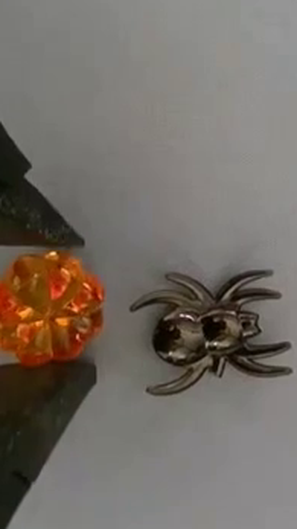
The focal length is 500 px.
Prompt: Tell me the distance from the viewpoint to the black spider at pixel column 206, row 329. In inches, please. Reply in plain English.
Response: That's 4.0 inches.

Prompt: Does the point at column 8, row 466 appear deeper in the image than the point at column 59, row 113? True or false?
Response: false

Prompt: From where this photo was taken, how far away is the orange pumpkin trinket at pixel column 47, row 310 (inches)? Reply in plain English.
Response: The depth is 3.9 inches.

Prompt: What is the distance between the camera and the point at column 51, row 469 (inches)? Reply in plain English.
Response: Its depth is about 4.3 inches.

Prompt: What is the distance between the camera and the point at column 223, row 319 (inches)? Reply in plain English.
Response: That's 4.0 inches.

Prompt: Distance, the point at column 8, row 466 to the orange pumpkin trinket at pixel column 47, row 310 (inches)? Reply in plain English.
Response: Around 1.4 inches, point to point.

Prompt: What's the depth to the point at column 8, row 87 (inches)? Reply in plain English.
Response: About 4.2 inches from the camera.

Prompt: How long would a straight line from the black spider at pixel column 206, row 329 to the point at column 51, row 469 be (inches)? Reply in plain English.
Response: That's roughly 1.8 inches.

